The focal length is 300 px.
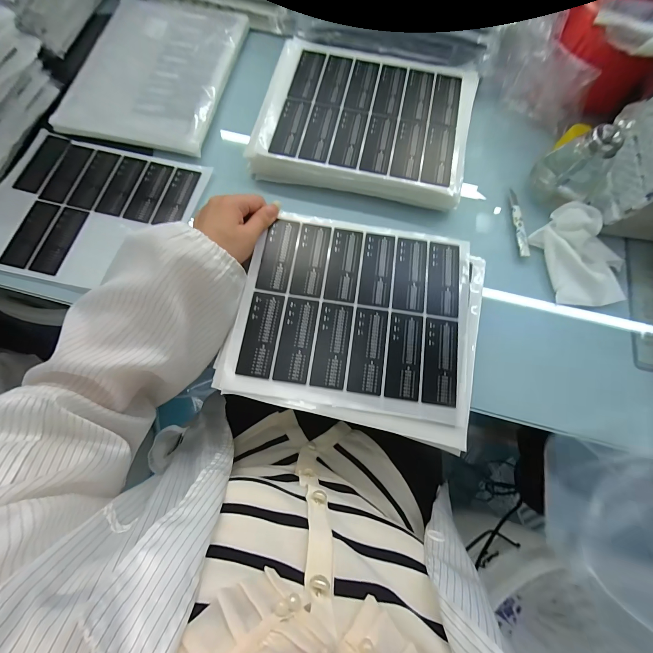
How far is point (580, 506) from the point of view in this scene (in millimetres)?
263

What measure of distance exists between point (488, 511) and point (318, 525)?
0.746m

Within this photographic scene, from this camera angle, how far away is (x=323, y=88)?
0.403m

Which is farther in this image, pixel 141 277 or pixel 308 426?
pixel 308 426

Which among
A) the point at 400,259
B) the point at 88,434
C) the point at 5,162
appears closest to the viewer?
the point at 88,434

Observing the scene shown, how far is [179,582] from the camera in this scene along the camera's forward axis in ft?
0.547

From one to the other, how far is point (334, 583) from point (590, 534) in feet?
0.723

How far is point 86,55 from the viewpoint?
441mm

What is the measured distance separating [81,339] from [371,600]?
1.033ft

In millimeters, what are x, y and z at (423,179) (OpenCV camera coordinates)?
(120, -182, 367)

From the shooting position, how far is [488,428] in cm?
99.2

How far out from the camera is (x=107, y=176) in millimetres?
396

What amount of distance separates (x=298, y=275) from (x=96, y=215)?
0.282 meters

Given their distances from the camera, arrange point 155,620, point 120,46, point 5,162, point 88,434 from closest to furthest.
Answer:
point 155,620
point 88,434
point 5,162
point 120,46

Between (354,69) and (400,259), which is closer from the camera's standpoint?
(400,259)

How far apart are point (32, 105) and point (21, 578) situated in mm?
548

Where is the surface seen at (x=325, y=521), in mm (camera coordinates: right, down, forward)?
(-1, 164, 249)

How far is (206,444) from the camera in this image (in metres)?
0.364

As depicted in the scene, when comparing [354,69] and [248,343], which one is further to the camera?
[354,69]

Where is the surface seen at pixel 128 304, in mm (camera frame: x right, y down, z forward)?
(-189, -21, 283)

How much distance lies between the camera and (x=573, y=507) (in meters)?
0.265

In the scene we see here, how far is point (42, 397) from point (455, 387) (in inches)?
14.92

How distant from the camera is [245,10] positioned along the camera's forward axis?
47.5 centimetres
